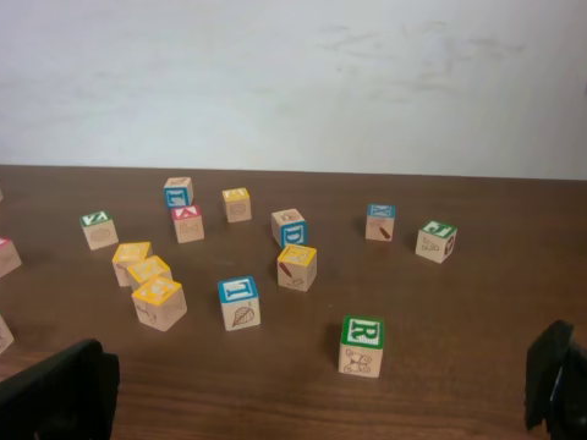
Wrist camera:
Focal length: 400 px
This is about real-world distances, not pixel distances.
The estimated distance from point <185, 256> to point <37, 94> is 414mm.
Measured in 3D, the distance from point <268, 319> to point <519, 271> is 266mm.
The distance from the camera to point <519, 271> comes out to 408mm.
